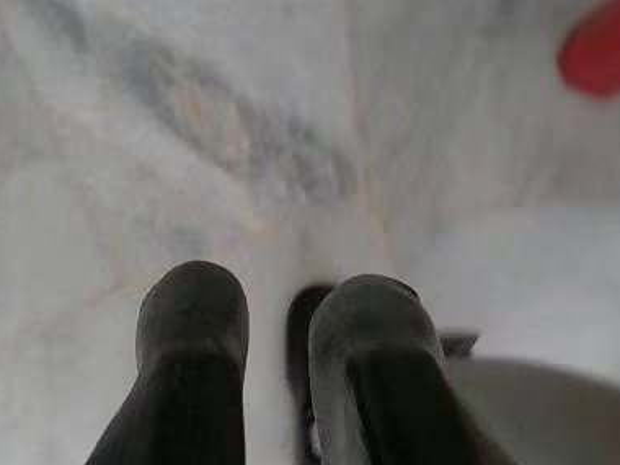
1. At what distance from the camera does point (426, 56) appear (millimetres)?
Close to 670 millimetres.
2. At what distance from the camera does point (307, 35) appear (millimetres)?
Close to 663 millimetres.
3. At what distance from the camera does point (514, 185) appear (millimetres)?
Close to 666 millimetres.
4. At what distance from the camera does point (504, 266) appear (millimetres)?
Close to 657 millimetres.
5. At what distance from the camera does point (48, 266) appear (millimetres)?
Close to 625 millimetres.
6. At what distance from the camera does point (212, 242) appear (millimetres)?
Close to 637 millimetres.
